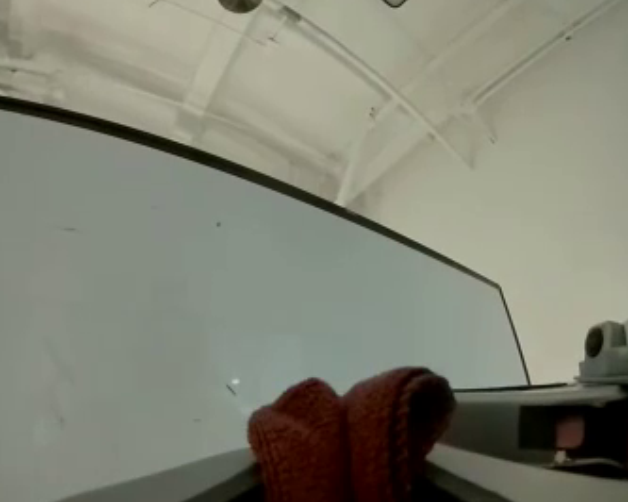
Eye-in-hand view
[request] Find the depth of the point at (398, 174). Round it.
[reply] approx. 2.6 m
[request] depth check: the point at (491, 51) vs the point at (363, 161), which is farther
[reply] the point at (363, 161)
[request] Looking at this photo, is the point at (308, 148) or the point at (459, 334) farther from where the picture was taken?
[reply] the point at (308, 148)
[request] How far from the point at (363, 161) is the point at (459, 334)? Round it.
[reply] approx. 2.2 m
